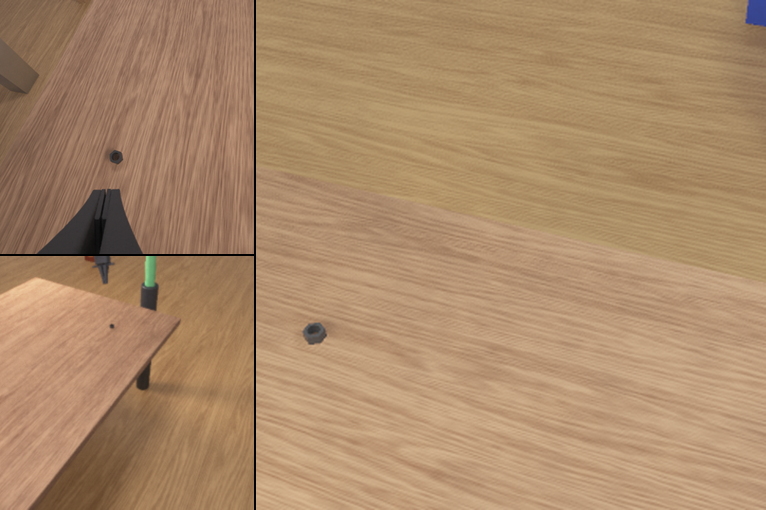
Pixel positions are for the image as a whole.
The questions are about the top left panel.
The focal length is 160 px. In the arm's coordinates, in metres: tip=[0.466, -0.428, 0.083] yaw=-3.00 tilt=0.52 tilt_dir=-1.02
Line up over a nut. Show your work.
Nut: pixel (113, 154)
Where the gripper would land: (140, 196)
Offset right in the picture ~ -0.039 m
Offset up in the picture ~ 0.063 m
Picture right, in the arm's axes = (cos(yaw), sin(yaw)) = (cos(-3.00), sin(-3.00)) = (-0.990, -0.141)
Picture up, in the arm's axes = (-sin(yaw), cos(yaw)) = (0.141, -0.990)
Move = offset right * picture right + offset up * picture up = -0.039 * (-0.990, -0.141) + 0.063 * (0.141, -0.990) = (0.047, -0.057) m
Goal = tip + move = (0.466, -0.428) + (0.047, -0.057) = (0.513, -0.485) m
Length of the move = sqrt(0.047**2 + (-0.057)**2) = 0.074 m
Lined up before the move (within 0.02 m)? 0.074 >= 0.02, so no
